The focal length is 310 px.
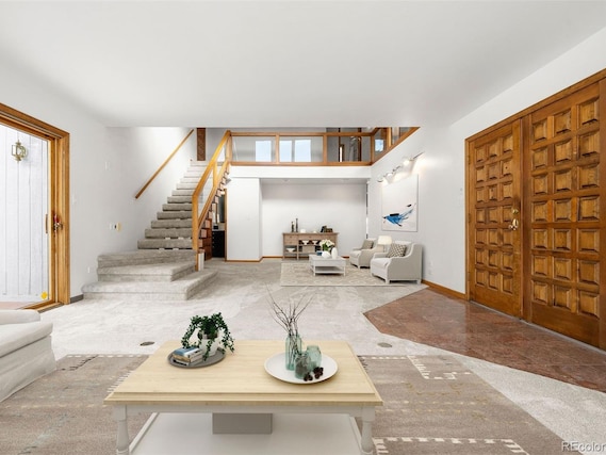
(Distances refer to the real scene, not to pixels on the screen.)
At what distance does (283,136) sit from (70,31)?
7513mm

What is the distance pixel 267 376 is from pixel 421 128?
622cm

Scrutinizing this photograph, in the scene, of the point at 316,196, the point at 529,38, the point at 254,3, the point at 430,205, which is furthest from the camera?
the point at 316,196

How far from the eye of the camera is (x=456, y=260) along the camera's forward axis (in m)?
5.12

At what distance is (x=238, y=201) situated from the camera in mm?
9931

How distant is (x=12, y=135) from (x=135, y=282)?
2.67m

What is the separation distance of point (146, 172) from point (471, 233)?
6597 millimetres

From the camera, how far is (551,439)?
1.64m

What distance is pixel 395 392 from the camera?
2074 mm

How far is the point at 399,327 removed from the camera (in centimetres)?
350

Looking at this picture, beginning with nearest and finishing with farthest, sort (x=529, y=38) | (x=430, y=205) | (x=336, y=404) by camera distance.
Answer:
(x=336, y=404) → (x=529, y=38) → (x=430, y=205)

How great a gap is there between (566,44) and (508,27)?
792 millimetres

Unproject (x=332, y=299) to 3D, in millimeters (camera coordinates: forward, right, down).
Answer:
(4736, 445, 1103)

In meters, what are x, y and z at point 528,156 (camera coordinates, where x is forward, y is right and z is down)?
(3.66, 2.57, -0.82)

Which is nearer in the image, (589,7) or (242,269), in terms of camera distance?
(589,7)

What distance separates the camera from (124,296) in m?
4.61

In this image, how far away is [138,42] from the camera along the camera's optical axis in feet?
9.07

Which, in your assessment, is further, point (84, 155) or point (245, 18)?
point (84, 155)

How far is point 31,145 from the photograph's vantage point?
13.9 ft

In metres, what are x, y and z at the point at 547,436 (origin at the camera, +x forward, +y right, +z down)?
(1.67, 1.27, 1.09)

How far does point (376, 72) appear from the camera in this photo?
3.44 meters

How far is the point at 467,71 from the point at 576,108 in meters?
1.06

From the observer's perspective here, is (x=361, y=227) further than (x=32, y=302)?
Yes
